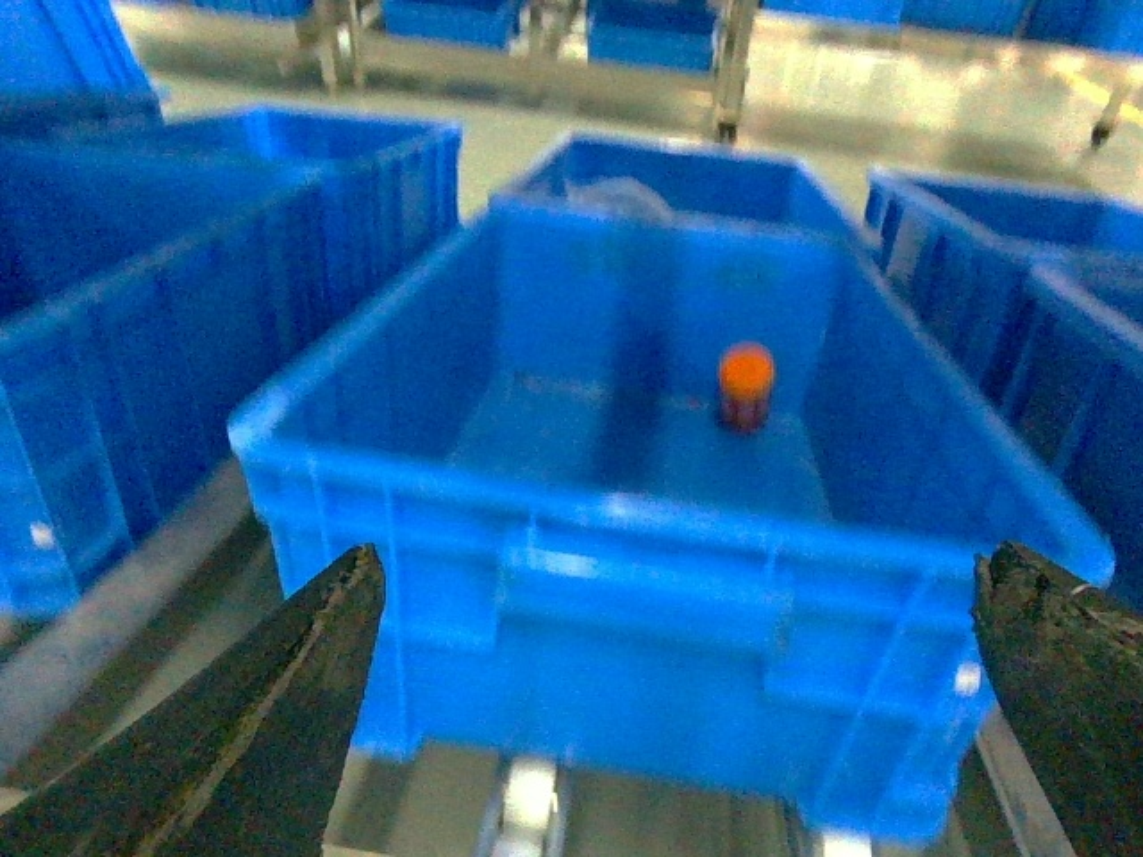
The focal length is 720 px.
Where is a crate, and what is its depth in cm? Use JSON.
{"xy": [597, 552], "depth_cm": 25.5}
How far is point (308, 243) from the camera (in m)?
0.651
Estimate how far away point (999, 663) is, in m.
0.091
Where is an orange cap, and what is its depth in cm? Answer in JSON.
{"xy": [747, 374], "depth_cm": 61.9}
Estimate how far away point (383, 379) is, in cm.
39.9
